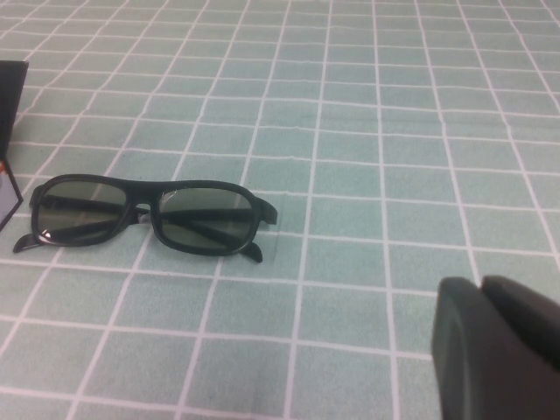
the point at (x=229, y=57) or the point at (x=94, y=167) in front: The point at (x=94, y=167)
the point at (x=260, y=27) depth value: 58.1 centimeters
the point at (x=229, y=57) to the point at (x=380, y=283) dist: 31.7 centimeters
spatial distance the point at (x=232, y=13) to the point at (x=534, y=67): 32.6 centimeters
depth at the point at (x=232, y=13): 61.2 centimeters
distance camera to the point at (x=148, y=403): 24.9 centimeters
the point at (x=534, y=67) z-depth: 50.2 centimeters
